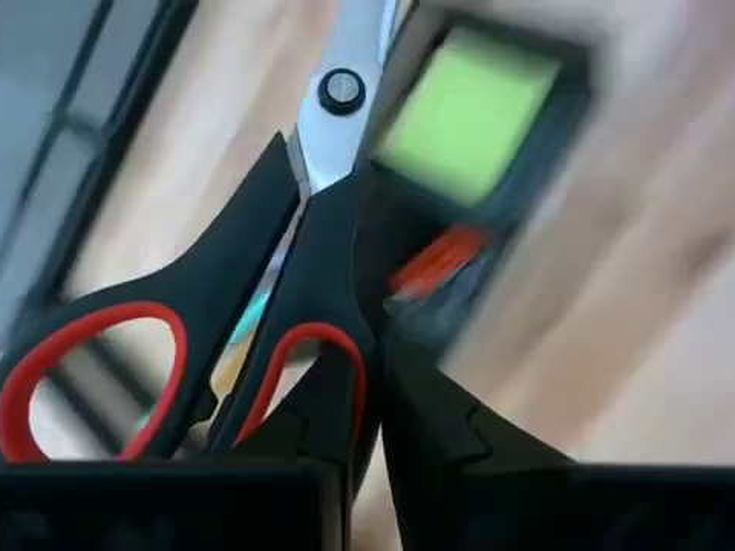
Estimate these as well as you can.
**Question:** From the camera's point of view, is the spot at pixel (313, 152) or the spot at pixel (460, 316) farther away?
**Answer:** Probably the spot at pixel (460, 316).

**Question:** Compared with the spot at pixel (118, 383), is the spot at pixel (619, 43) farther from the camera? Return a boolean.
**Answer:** false

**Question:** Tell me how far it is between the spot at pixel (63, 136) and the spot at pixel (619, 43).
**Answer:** That's roughly 41.0 centimeters.

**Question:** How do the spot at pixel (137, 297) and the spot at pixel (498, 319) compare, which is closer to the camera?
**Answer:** The spot at pixel (137, 297) is closer to the camera.

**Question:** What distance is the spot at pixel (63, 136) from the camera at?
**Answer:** Roughly 39.8 centimeters.

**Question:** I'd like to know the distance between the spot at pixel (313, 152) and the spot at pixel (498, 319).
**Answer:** That's roughly 21.7 centimeters.

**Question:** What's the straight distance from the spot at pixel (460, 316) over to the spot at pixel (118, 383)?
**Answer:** Estimated: 27.7 centimeters.

